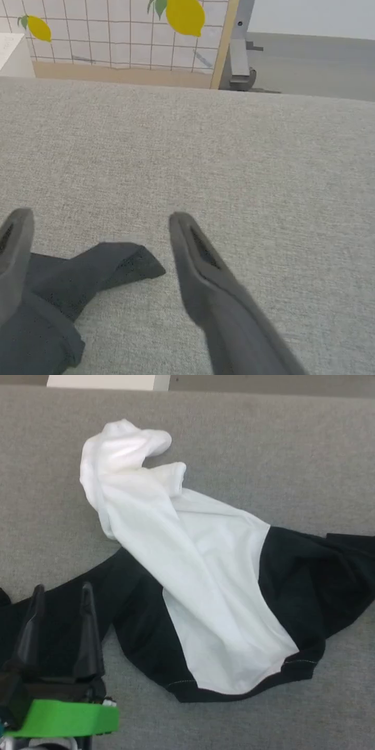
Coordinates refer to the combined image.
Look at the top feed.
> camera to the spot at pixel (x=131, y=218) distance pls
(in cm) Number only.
22.4
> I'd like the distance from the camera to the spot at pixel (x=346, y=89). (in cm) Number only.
96.6
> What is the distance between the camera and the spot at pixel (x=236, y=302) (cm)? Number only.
8.1
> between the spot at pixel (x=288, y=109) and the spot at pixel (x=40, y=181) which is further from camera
spot at pixel (x=288, y=109)
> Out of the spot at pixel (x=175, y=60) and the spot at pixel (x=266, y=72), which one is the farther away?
spot at pixel (x=266, y=72)
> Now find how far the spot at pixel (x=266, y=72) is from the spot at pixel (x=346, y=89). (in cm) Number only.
18.8
